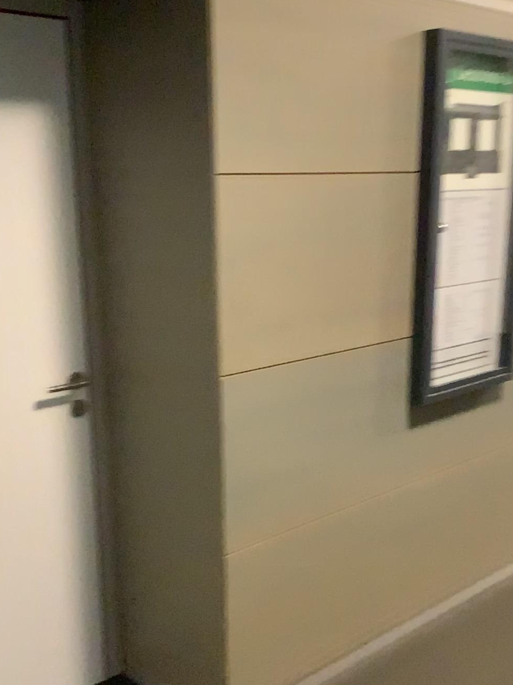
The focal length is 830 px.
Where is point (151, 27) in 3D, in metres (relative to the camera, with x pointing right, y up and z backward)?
(-0.27, 0.80, -2.18)

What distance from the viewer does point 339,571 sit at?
263 centimetres

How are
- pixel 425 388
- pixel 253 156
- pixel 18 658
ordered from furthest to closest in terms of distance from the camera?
pixel 425 388, pixel 18 658, pixel 253 156

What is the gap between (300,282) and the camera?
2308 millimetres

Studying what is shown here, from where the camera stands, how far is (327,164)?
227cm

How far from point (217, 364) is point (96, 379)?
1.42 feet

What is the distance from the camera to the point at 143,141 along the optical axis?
7.51ft

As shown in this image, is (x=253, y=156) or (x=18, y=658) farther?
(x=18, y=658)

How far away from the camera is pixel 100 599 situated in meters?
2.59

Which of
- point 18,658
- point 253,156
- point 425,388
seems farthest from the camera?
point 425,388

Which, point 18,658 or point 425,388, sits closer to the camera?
point 18,658

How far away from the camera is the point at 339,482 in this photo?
8.31ft

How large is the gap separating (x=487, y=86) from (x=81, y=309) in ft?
4.80

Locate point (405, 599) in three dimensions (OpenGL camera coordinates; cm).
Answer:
(53, -92, -293)

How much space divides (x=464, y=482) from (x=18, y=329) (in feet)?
5.40

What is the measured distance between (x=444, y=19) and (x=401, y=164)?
0.54m

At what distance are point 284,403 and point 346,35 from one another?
102 centimetres

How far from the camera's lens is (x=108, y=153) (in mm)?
2308

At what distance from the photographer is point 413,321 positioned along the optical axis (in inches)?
103

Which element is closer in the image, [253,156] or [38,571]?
[253,156]

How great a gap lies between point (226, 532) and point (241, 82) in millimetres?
1169

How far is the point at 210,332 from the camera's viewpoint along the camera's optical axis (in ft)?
7.21

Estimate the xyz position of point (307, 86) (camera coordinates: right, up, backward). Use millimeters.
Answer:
(136, 675, -2244)
